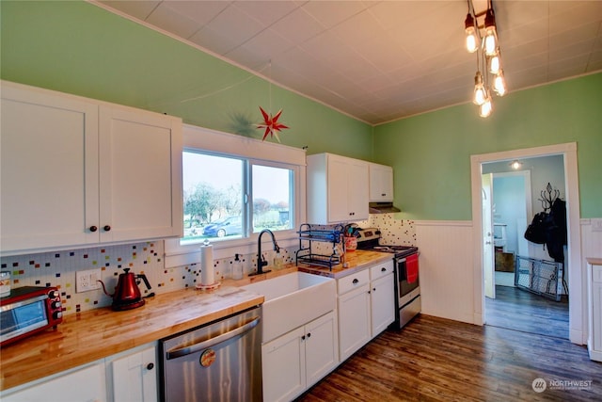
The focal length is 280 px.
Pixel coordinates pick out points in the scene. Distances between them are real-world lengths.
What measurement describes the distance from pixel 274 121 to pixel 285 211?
942mm

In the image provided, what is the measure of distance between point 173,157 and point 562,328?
176 inches

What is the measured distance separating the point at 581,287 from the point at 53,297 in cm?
437

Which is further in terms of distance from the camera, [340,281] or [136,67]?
[340,281]

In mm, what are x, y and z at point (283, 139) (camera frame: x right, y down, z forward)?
(-181, -636, 2891)

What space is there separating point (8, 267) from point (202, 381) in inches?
45.0

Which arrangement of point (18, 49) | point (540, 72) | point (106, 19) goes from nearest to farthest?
1. point (18, 49)
2. point (106, 19)
3. point (540, 72)

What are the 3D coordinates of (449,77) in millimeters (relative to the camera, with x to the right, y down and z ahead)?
(1519, -1263, 2848)

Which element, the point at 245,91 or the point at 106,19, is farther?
the point at 245,91

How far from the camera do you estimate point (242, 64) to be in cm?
250

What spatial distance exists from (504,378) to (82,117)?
355 centimetres

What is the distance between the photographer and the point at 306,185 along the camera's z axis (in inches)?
121

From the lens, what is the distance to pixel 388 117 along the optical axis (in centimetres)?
403

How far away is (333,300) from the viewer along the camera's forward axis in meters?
2.38

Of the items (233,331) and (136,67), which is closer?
(233,331)

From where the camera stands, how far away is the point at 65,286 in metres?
1.56

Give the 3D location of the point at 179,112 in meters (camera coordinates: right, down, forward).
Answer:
(-0.91, -0.66, 2.08)

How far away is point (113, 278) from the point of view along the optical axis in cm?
173

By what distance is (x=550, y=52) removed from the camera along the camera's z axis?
2422 millimetres

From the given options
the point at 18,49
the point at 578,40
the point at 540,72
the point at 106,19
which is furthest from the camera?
the point at 540,72

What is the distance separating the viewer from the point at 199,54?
2.24 meters

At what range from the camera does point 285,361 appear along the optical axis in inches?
77.3

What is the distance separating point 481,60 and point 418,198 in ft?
6.08
